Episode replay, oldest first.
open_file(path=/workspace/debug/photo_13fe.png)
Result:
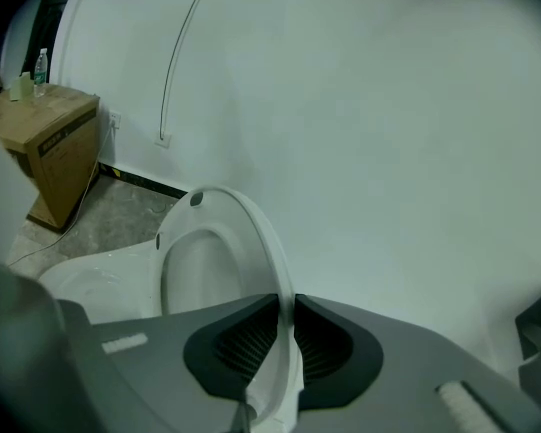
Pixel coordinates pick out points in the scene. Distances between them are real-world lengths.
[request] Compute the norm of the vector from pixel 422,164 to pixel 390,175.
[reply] around 6.8 centimeters
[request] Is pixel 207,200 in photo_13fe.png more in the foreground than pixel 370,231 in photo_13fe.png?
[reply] yes
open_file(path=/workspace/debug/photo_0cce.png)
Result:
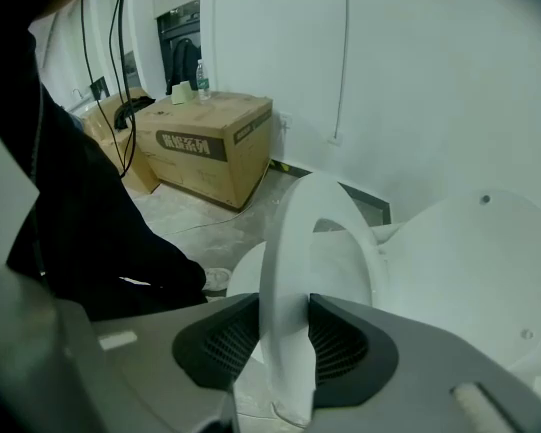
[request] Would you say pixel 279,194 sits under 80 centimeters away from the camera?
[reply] no
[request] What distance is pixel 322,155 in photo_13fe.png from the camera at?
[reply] around 44.7 centimeters
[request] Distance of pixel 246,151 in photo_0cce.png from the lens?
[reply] around 69.4 centimeters
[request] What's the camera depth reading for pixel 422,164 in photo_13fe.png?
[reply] around 19.4 centimeters
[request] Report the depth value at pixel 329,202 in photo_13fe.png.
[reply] around 37.2 centimeters
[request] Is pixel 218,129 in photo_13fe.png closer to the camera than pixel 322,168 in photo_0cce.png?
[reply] yes
